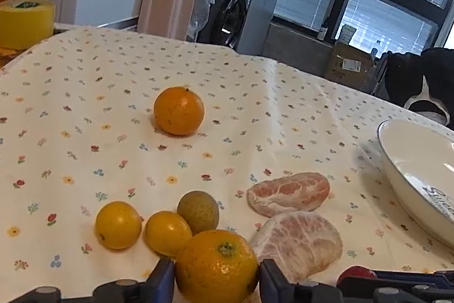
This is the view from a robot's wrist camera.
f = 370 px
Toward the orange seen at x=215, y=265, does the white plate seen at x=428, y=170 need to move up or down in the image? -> Down.
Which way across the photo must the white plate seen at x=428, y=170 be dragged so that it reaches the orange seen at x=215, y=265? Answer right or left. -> Left.
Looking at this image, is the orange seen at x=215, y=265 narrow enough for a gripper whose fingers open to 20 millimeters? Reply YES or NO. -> NO.
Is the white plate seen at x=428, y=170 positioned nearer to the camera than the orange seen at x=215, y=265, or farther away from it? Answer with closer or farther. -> Farther.
